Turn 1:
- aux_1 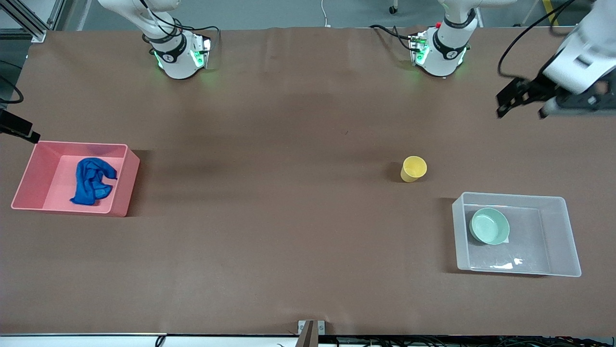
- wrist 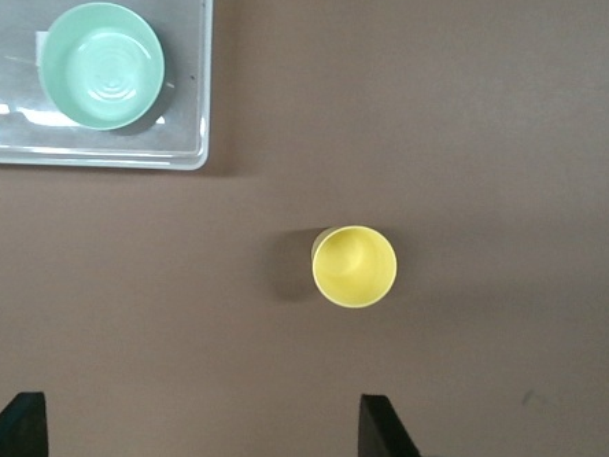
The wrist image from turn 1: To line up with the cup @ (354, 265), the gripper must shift right.
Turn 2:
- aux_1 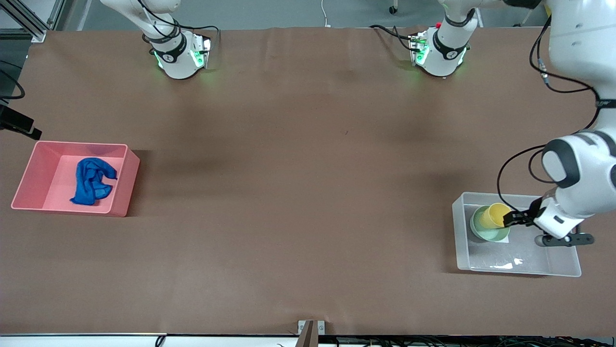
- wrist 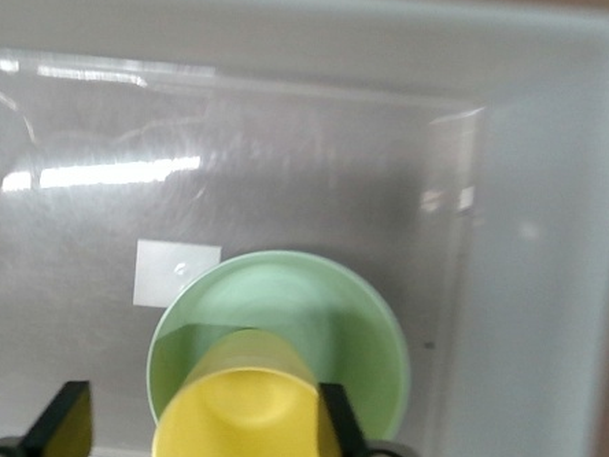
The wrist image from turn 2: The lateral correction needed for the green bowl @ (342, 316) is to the right.
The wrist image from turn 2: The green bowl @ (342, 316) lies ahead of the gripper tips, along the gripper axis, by 12.3 centimetres.
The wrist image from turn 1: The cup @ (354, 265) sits 54.7 centimetres from the camera.
